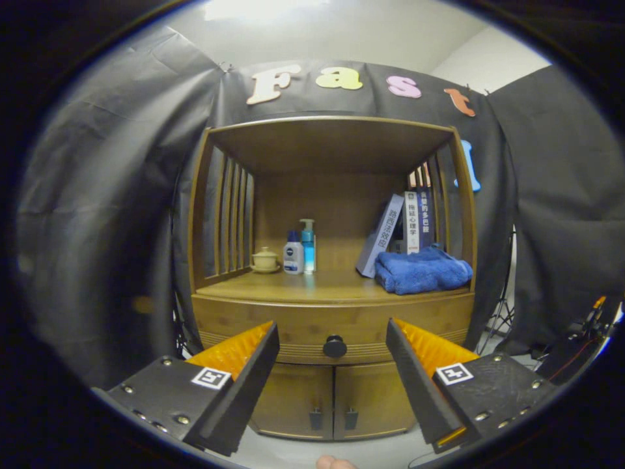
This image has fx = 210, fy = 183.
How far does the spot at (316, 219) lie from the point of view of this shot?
~711 millimeters
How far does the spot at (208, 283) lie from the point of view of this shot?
~409 millimeters
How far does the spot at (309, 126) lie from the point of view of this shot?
~395 millimeters
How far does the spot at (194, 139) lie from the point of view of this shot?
~753 millimeters
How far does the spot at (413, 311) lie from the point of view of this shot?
~307 millimeters
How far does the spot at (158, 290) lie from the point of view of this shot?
~614 millimeters
